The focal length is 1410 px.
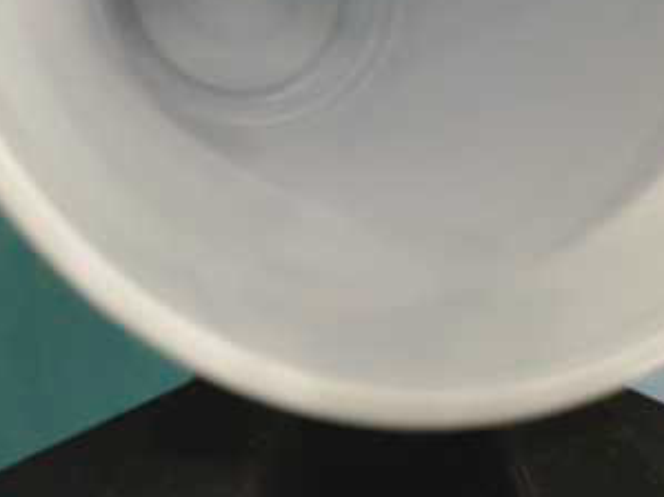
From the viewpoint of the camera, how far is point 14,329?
23.9 cm

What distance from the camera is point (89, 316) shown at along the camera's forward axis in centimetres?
23.8

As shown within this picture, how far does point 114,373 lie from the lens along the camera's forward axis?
0.238 meters

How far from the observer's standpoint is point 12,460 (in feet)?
0.792
